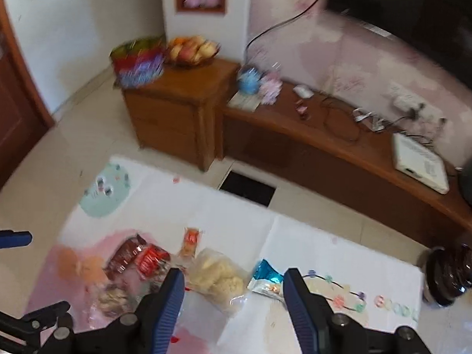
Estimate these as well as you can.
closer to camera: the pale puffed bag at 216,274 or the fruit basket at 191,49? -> pale puffed bag
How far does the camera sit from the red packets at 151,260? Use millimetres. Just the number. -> 305
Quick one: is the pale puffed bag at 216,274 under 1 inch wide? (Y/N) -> N
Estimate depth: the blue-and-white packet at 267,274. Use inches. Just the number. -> 12.2
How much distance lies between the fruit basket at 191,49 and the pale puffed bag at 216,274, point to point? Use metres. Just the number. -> 0.991
